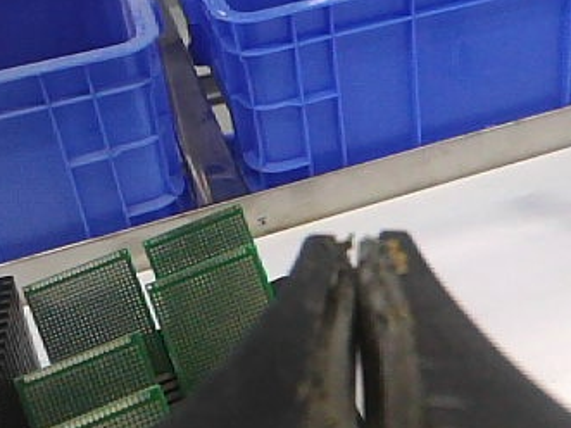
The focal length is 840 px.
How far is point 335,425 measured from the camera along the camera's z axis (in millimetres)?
87

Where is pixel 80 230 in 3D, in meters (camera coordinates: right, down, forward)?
(-0.150, 0.011, 0.646)

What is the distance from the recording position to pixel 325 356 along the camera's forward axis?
90mm

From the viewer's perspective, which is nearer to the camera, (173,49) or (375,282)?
(375,282)

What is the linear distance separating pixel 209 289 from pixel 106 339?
0.08 meters

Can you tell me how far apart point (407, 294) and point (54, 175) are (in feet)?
1.77

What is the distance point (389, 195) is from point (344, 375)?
0.59m

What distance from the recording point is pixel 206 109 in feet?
2.51

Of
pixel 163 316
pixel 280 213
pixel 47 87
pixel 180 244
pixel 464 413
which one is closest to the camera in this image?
pixel 464 413

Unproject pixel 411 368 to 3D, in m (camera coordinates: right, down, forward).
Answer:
(0.013, 0.015, 0.086)

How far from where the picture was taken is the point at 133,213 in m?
0.65

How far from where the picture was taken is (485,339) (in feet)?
0.30

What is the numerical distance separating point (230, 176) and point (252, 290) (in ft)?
0.74

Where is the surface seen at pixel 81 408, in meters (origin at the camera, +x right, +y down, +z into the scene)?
(-0.095, 0.090, 0.427)

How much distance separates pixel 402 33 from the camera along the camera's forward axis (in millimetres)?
620

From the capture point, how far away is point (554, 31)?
66.0 centimetres

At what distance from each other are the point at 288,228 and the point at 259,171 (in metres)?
0.05

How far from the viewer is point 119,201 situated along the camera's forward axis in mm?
640

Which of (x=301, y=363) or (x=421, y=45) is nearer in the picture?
(x=301, y=363)

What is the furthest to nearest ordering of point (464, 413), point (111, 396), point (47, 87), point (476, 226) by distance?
1. point (476, 226)
2. point (47, 87)
3. point (111, 396)
4. point (464, 413)

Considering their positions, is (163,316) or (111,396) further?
(163,316)

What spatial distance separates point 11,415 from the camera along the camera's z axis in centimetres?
42.2

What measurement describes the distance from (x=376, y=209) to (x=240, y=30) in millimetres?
189
